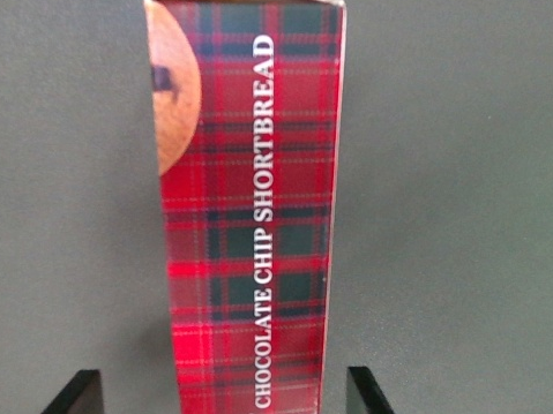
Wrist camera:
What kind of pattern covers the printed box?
A tartan plaid pattern
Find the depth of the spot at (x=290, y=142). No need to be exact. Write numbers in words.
four inches
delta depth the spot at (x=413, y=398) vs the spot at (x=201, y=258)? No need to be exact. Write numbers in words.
five inches
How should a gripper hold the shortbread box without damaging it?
Grip it gently by its two opposite sides, without squeezing hard enough to crush the box or break what's inside.
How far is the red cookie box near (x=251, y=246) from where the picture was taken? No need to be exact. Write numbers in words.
four inches
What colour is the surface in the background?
The background surface is grey.
